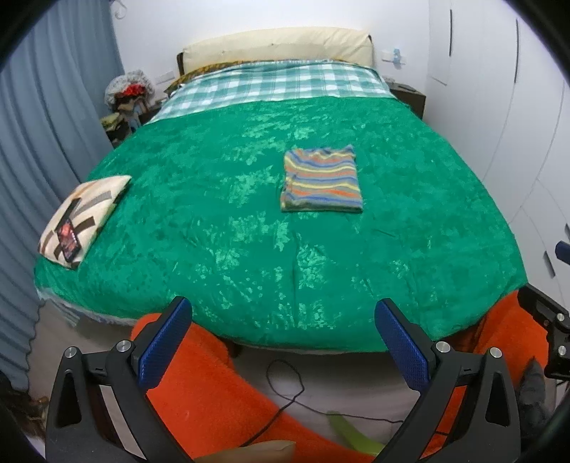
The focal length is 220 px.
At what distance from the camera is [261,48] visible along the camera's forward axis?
1332 millimetres

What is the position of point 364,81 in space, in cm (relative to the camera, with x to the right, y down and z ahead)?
(59.4, -112.2, 122.1)

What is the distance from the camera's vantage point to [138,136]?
1.06 m

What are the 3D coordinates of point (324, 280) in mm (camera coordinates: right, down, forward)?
(75, 79, 382)

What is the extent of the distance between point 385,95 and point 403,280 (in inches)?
51.51

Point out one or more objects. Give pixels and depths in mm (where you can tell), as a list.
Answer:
- cream patterned cushion [80,219]
- green bedspread [249,232]: 469 mm
- striped garment [321,183]: 533 mm
- black cable [292,398]

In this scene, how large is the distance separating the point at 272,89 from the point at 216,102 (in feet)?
1.30

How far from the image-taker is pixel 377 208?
0.48m

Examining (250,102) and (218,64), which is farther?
(218,64)

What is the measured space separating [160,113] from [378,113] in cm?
156.3

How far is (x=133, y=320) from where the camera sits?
15.27 inches

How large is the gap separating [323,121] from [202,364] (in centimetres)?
92.2

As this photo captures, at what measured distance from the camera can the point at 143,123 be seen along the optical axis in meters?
1.76

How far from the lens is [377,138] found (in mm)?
708

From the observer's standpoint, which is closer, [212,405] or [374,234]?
[212,405]

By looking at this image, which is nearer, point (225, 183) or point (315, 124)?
point (225, 183)

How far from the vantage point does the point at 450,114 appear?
4.214 ft

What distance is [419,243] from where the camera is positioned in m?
0.41
